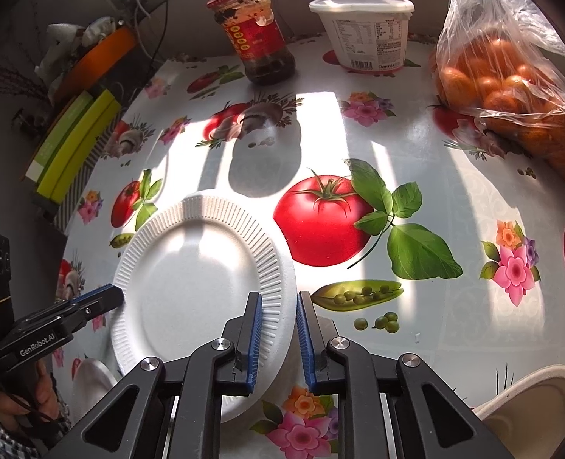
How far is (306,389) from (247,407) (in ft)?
0.115

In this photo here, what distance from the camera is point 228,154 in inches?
8.25

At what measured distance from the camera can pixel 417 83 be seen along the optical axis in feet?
0.594

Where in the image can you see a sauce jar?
(255, 34)

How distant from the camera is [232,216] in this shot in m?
0.158

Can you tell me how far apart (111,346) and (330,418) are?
8.40 inches

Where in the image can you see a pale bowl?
[530,416]

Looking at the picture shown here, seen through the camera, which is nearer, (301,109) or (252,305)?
(252,305)

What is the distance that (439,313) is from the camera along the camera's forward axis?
0.337ft

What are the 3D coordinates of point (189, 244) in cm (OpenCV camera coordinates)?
(-7.3, 1.1, 17.2)

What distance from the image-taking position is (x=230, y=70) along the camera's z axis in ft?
1.055

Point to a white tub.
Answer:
(363,27)

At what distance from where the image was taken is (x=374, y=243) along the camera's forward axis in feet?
0.436

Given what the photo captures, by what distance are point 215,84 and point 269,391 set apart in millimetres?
398

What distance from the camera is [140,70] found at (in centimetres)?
42.4

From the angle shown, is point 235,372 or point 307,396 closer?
point 235,372

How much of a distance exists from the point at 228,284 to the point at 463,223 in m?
0.161

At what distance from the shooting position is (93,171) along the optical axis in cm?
27.6

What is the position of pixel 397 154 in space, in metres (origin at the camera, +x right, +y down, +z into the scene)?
(0.087, -0.057, 0.153)

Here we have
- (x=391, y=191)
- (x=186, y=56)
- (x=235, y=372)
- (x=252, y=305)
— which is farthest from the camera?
(x=186, y=56)
